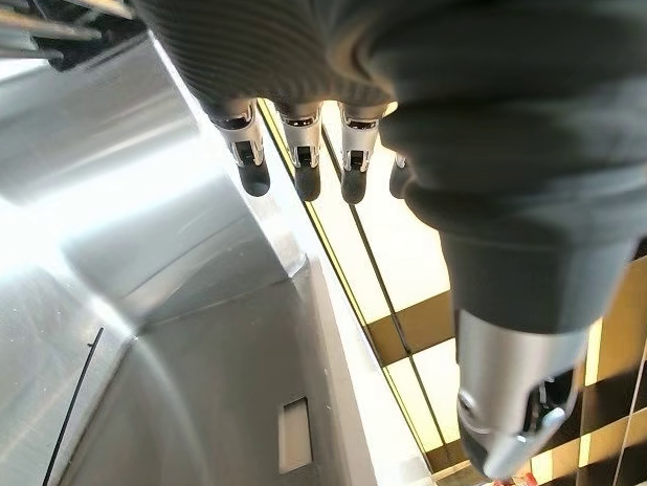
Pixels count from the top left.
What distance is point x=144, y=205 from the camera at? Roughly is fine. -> Close to 29 cm.
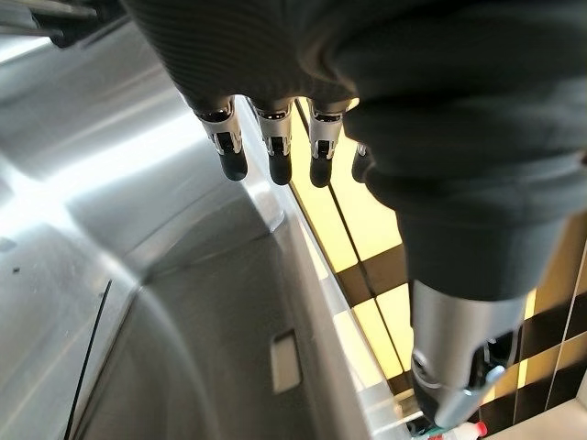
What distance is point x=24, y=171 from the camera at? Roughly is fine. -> Close to 26 cm.
